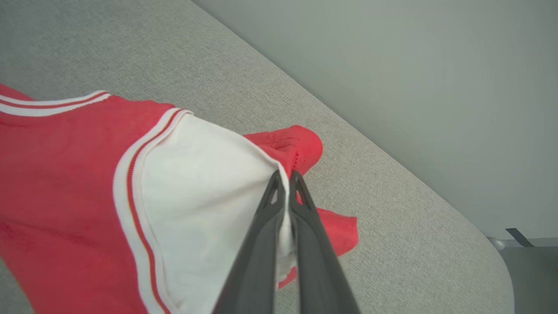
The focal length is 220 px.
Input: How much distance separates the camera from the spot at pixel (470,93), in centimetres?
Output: 30.1 centimetres
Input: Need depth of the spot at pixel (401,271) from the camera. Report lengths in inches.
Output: 8.9 inches
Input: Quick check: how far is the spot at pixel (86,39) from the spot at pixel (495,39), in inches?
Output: 18.4 inches
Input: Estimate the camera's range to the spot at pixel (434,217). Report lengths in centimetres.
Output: 27.2 centimetres
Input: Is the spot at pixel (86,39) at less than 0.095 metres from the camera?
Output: No
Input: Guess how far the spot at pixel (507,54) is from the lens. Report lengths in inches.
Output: 9.7 inches
